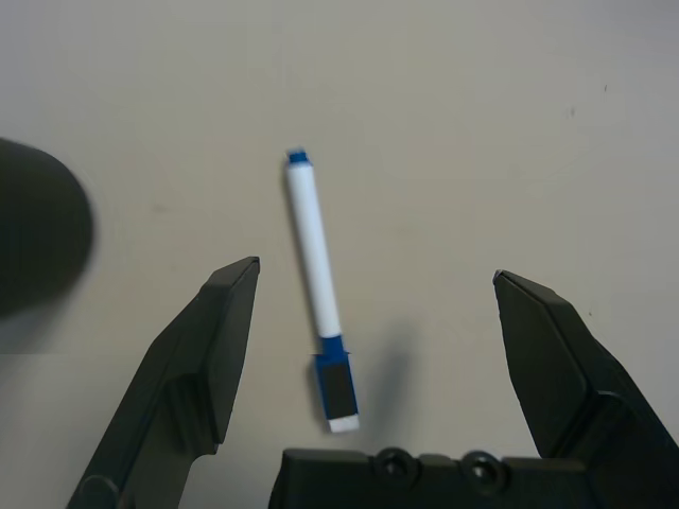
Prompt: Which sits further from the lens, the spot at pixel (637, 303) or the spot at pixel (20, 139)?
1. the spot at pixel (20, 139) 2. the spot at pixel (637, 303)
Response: 2

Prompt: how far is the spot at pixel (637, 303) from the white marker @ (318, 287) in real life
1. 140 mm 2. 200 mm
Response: 1

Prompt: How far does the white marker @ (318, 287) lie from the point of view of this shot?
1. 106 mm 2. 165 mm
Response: 2

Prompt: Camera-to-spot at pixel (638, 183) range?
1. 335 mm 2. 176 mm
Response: 2

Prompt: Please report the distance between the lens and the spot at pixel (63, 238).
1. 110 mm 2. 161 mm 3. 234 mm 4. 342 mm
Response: 2

